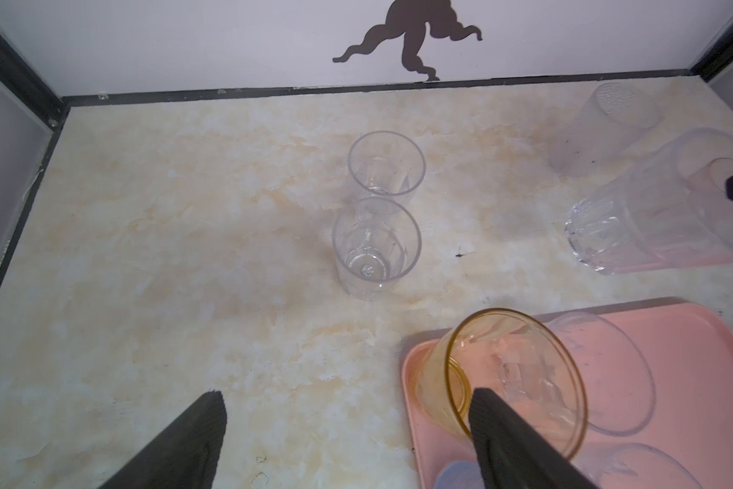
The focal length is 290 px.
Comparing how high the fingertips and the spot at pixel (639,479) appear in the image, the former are higher.
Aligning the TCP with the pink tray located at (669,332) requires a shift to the right.
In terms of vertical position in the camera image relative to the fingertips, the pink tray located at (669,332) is further up.
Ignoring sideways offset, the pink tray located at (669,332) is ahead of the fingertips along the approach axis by 0.185 m.
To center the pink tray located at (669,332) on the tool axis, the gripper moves 0.375 m to the right and 0.144 m down.
